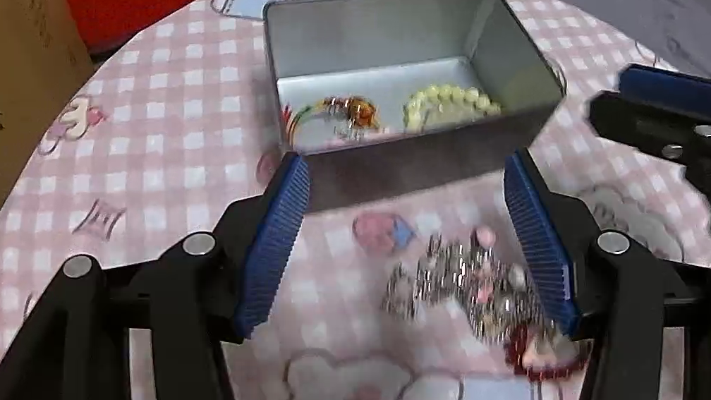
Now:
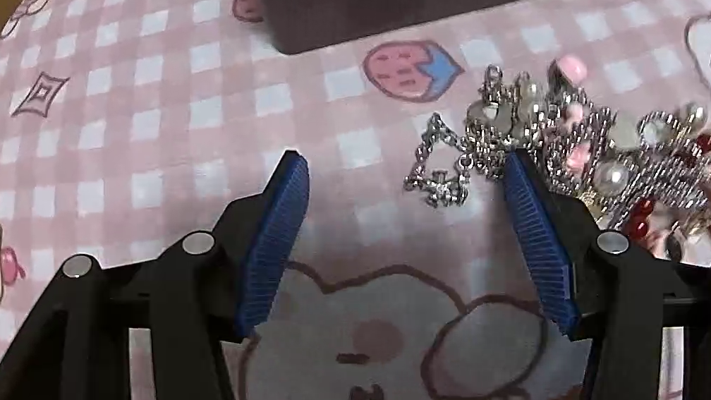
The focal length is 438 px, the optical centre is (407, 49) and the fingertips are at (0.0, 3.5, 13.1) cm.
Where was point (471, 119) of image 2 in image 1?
[420, 268]
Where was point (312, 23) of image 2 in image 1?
[317, 194]
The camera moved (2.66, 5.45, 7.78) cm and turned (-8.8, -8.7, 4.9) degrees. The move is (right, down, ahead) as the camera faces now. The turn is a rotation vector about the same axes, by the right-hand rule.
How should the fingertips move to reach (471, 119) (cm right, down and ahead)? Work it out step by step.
Match in image 1: (420, 268)
Lens distortion: too large to triangulate
Depth by eye ≈ 13.5 cm
Right of the camera = (x − centre x) × depth / focal length = (471 − 407) × 13.5 / 438 = 2.0 cm
Down from the camera = (y − centre y) × depth / focal length = (119 − 49) × 13.5 / 438 = 2.2 cm
Offset = (right, down, depth) − fingertips = (2.0, 2.2, 13.5) − (0.0, 3.5, 13.1) = (2.0, -1.3, 0.4) cm
If I closed now, would that point be between the fingertips? maybe
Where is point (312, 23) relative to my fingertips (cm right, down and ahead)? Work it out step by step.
Match in image 1: (317, 194)
Lens distortion: too large to triangulate
Depth by eye ≈ 14.1 cm
Right of the camera = (x − centre x) × depth / focal length = (312 − 407) × 14.1 / 438 = -3.1 cm
Down from the camera = (y − centre y) × depth / focal length = (23 − 49) × 14.1 / 438 = -0.8 cm
Offset = (right, down, depth) − fingertips = (-3.1, -0.8, 14.1) − (0.0, 3.5, 13.1) = (-3.1, -4.3, 1.0) cm
If I closed now, would that point be between the fingertips? no
